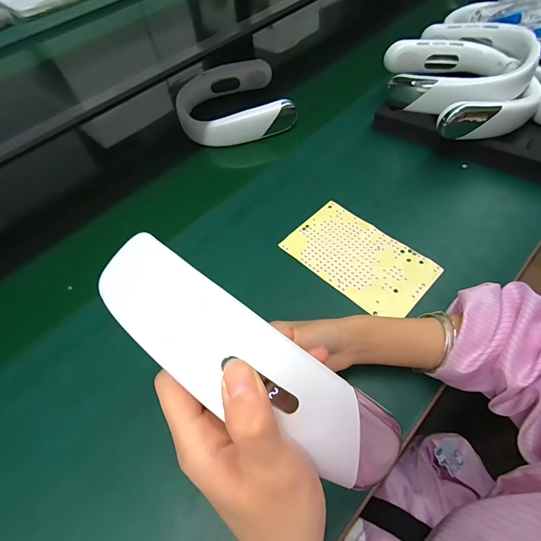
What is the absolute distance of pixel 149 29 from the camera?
1518mm

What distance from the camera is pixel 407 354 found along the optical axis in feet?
1.070

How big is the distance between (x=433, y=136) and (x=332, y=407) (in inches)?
20.49

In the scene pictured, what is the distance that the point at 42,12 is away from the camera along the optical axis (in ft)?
3.397

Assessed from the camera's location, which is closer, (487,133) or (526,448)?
(526,448)

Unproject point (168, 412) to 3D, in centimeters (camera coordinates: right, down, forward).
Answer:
(-4.7, 6.6, 15.0)

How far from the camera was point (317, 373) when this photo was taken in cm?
16.1

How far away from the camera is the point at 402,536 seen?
34.2cm

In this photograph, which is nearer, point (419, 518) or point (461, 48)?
point (419, 518)

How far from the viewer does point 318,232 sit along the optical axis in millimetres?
473

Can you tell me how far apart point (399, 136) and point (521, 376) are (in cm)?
43.4

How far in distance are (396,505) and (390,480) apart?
0.101ft

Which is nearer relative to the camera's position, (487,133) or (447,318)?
(447,318)

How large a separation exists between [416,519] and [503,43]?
71.8cm

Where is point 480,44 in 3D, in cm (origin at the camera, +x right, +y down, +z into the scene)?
(35.8, -38.2, 57.2)

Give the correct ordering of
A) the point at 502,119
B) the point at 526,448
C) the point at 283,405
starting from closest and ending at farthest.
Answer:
the point at 283,405
the point at 526,448
the point at 502,119

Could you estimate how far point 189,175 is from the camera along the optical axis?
23.79 inches

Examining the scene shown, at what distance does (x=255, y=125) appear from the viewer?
60.2 centimetres

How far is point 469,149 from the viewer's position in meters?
0.515

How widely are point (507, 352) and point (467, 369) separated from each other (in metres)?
0.037

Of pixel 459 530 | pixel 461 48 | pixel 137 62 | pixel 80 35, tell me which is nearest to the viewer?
pixel 459 530

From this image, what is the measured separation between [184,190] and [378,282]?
0.372 metres

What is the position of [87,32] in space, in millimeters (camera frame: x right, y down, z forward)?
(-705, -914, 1343)
